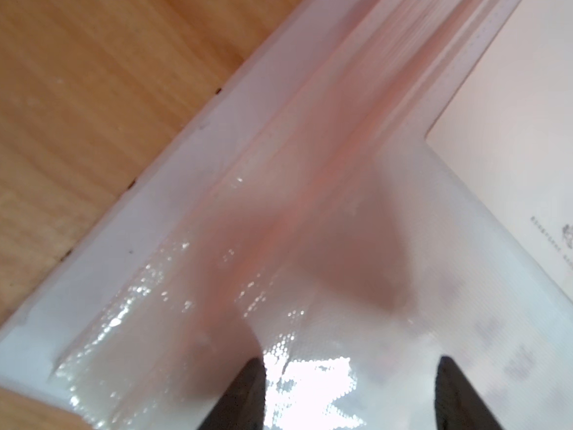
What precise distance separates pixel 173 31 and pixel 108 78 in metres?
0.021

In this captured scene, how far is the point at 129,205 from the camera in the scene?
0.105 metres

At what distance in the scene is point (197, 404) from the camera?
120 millimetres

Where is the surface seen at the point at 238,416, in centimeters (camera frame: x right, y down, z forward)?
(-1.0, 4.2, 8.0)

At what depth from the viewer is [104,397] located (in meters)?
0.116

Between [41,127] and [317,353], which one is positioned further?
[317,353]

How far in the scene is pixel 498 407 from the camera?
0.413ft

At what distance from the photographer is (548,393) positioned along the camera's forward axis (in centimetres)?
12.6

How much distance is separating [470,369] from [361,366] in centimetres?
4.4

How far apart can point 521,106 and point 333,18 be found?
0.070 m

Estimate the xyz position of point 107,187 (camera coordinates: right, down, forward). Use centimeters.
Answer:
(-4.9, -0.8, 10.4)

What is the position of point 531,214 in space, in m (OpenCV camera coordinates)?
(0.090, 0.000, 0.108)

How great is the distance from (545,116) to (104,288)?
153 mm

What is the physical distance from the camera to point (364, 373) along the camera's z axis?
123 mm

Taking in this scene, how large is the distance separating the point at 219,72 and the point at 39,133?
48 mm

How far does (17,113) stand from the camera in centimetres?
9.7

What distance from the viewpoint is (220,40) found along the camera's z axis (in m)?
0.099

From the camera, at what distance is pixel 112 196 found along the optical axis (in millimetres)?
105
